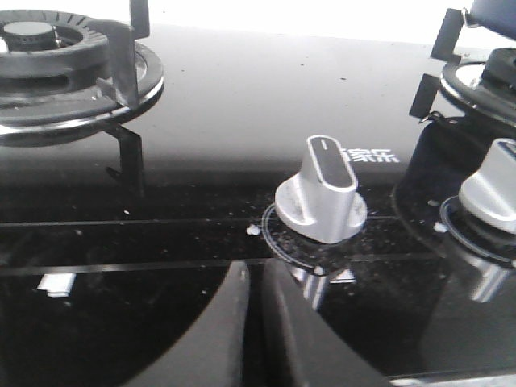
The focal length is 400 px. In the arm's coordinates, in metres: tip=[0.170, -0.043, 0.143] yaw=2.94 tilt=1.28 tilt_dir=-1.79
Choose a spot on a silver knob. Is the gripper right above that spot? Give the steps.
Silver knob: pixel (323, 202)
Where the gripper would land: (246, 357)
Gap right in the picture ≈ 0.028 m
Gap up in the picture ≈ 0.053 m
Picture right, in the arm's axes = (cos(yaw), sin(yaw)) = (cos(2.94), sin(2.94)) = (-0.980, 0.200)
Picture up, in the arm's axes = (-sin(yaw), cos(yaw)) = (-0.200, -0.980)
Move = gap right × picture right + gap up × picture up = 0.028 × (-0.980, 0.200) + 0.053 × (-0.200, -0.980) = (-0.038, -0.046) m
Goal = tip + move = (0.170, -0.043) + (-0.038, -0.046) = (0.132, -0.089) m
Distance to move = √((-0.038)² + (-0.046)²) = 0.060 m
Lined up (within 0.02 m)? 0.060 ≥ 0.02, so no
